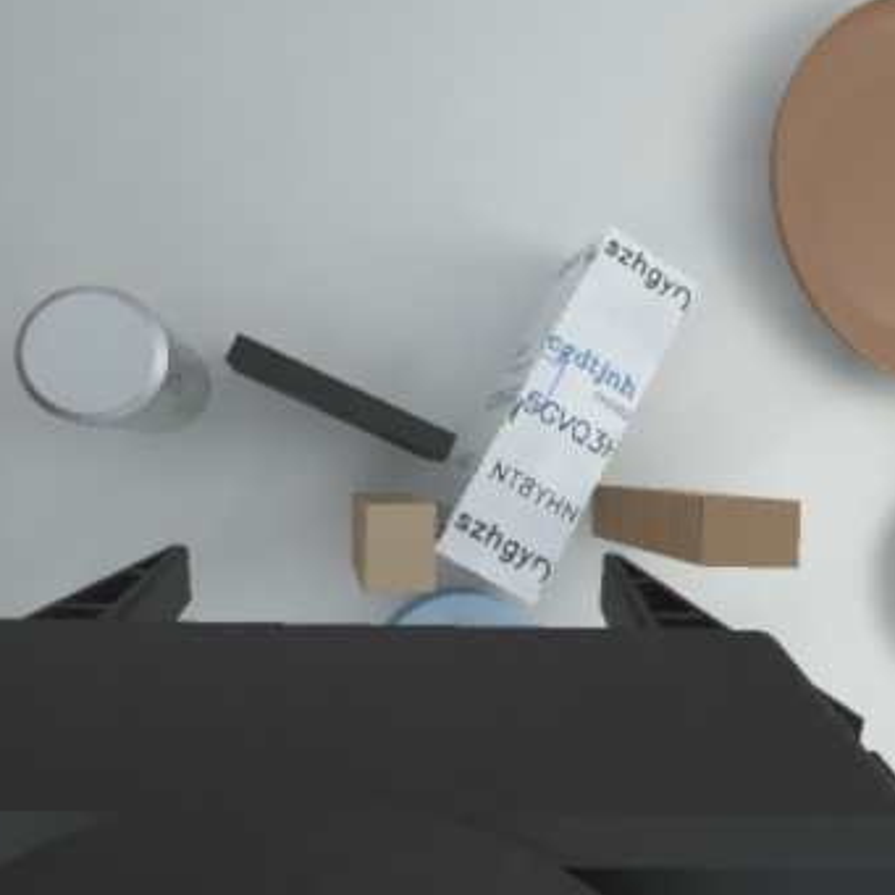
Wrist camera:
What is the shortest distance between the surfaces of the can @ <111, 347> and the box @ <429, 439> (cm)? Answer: 1.3 cm
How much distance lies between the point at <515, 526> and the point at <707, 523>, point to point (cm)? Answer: 9.6 cm
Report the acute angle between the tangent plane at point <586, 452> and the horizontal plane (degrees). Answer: 0°
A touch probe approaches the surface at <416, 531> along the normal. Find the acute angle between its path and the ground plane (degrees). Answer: 90°
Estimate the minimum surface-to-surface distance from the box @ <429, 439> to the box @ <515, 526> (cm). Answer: 1.4 cm
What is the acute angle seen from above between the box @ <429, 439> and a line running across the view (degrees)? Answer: 24°
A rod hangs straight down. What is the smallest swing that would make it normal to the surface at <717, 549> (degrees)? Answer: 0°
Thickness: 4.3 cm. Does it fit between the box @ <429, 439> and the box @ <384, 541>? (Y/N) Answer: N
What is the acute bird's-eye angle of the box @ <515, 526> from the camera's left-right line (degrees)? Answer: 60°
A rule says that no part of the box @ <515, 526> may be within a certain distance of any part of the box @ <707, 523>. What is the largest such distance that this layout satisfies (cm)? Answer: 2.2 cm
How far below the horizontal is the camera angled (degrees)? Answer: 79°
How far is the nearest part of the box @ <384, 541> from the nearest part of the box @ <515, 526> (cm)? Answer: 0.4 cm
